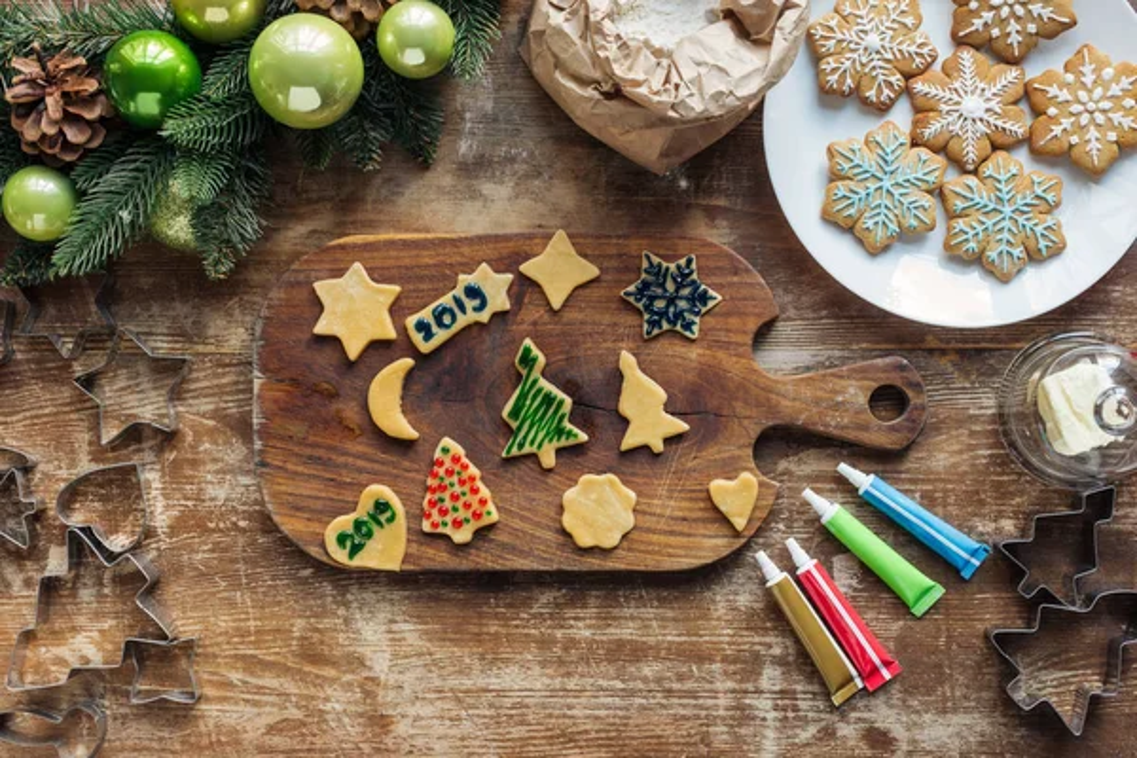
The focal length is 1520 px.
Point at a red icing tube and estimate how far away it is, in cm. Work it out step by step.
Pixel: (844, 622)
Edges: (787, 541), (885, 683)
Size in the image = √((885 - 787)² + (683 - 541)²) = 173 px
True size ≈ 10.8 cm
Depth = focal length · true size / size in the image = 1520 · 10.8 / 173 = 94.9 cm
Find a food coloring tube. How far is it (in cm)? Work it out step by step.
Pixel: (920, 522)
Edges: (838, 467), (980, 563)
Size in the image = √((980 - 838)² + (563 - 467)²) = 171 px
True size ≈ 10.7 cm
Depth = focal length · true size / size in the image = 1520 · 10.7 / 171 = 95.1 cm
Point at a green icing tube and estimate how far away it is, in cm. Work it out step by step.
Pixel: (878, 556)
Edges: (804, 491), (933, 605)
Size in the image = √((933 - 804)² + (605 - 491)²) = 172 px
True size ≈ 10.7 cm
Depth = focal length · true size / size in the image = 1520 · 10.7 / 172 = 94.6 cm
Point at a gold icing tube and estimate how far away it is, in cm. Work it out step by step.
Pixel: (812, 633)
Edges: (758, 552), (851, 696)
Size in the image = √((851 - 758)² + (696 - 552)²) = 171 px
True size ≈ 10.7 cm
Depth = focal length · true size / size in the image = 1520 · 10.7 / 171 = 95.1 cm
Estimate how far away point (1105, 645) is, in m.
0.96
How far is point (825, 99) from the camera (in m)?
0.94
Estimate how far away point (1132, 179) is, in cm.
94.0
